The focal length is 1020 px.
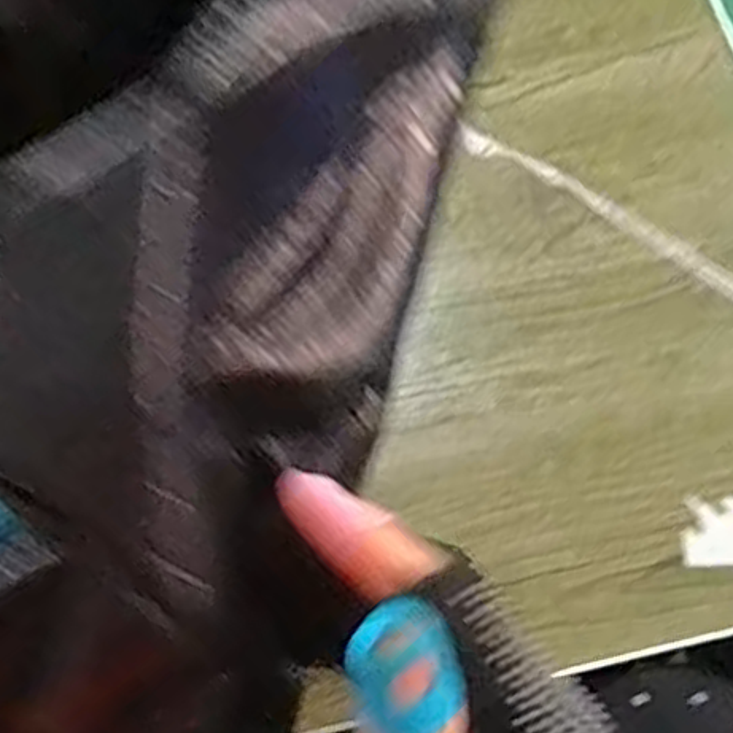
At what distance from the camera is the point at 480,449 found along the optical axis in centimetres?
48.3

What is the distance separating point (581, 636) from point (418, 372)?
0.502 feet

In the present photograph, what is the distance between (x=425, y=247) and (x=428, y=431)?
0.211m

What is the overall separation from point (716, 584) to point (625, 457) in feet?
0.242

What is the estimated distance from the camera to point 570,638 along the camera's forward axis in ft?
1.404

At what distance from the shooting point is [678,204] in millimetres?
544

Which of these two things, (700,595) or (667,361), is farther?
(667,361)

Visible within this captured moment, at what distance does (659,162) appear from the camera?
56.0 cm

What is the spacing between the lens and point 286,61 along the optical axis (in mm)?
229

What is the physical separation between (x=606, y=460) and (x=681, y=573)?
0.065 m

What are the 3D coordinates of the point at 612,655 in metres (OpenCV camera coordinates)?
(0.107, 0.125, 0.422)

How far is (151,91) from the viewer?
21.3cm

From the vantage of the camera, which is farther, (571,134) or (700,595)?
(571,134)

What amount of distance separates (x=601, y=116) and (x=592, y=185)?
5.0 centimetres

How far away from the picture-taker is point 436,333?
517mm

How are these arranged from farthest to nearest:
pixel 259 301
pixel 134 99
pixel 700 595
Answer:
pixel 700 595 > pixel 259 301 > pixel 134 99

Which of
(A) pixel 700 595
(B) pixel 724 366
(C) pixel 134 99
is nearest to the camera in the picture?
(C) pixel 134 99

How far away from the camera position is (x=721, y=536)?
44.1cm

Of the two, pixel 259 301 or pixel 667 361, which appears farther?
pixel 667 361

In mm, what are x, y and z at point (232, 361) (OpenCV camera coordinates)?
(-31, 0, 252)

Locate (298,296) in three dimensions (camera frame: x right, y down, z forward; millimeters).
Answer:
(-16, -16, 259)

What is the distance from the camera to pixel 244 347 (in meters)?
0.253

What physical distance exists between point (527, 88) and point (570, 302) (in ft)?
0.484
